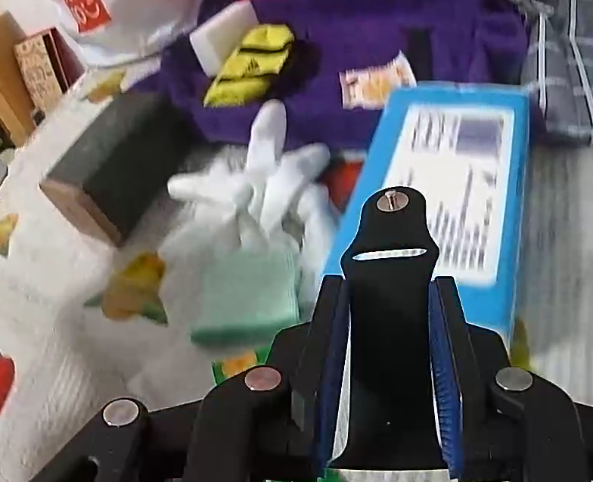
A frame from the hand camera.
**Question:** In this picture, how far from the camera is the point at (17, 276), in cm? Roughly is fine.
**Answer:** About 40 cm from the camera.

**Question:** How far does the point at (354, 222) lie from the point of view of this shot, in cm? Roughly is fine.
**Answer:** Somewhere near 23 cm.

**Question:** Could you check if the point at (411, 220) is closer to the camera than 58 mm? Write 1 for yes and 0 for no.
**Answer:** 0

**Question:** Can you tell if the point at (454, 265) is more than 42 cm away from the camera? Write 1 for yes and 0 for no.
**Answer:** 0

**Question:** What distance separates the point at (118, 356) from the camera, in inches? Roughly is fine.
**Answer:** 12 in from the camera.

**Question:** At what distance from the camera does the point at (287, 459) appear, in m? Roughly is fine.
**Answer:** 0.07 m, roughly.

